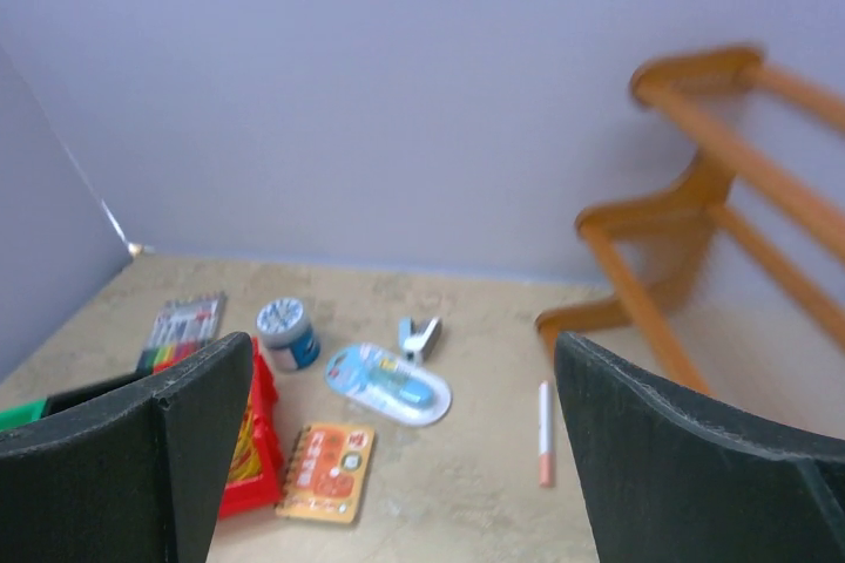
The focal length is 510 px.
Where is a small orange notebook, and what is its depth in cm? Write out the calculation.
Pixel: (333, 446)
Edges: (315, 520), (336, 423)
Size in the image = sqrt((336 - 315)^2 + (520 - 423)^2) = 99 px
Real size ≈ 10.2 cm
Distance from the camera = focal length * real size / size in the image = 510 * 10.2 / 99 = 52.5 cm
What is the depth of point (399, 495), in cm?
49.7
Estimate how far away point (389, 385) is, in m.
0.592
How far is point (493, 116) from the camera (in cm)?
56.5
